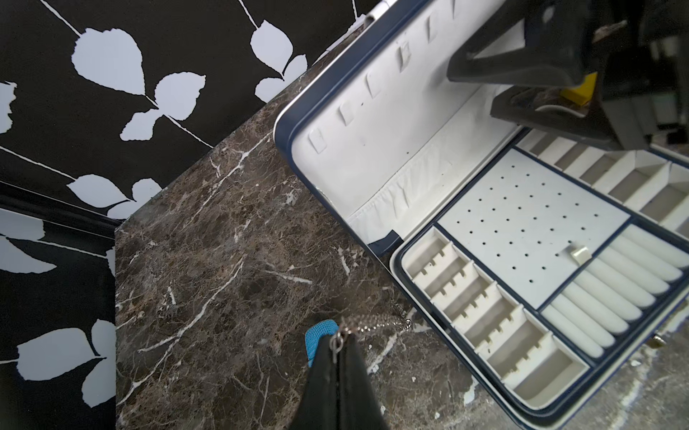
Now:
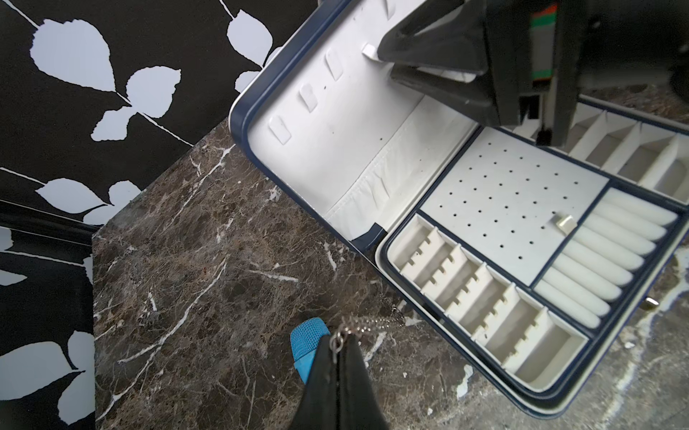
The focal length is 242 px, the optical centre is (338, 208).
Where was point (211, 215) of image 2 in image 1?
[230, 215]
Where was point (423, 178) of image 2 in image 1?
[443, 193]
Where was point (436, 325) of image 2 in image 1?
[443, 335]
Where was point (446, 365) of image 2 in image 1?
[454, 372]
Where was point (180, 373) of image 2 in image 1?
[197, 365]
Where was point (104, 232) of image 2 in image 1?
[127, 227]
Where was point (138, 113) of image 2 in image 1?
[164, 115]
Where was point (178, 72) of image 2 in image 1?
[203, 78]
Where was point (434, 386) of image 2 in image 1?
[442, 391]
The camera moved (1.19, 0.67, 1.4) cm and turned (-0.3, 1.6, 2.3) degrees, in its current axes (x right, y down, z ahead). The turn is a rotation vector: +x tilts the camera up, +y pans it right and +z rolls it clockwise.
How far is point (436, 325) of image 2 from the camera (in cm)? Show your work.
Match in image 1: (443, 335)
Lens distortion: small, but non-square pixels can throw off triangulation
Depth by eye ≈ 20.2 cm
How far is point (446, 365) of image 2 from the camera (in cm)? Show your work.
Match in image 1: (454, 372)
Lens distortion: small, but non-square pixels can throw off triangulation
Depth by eye ≈ 23.9 cm
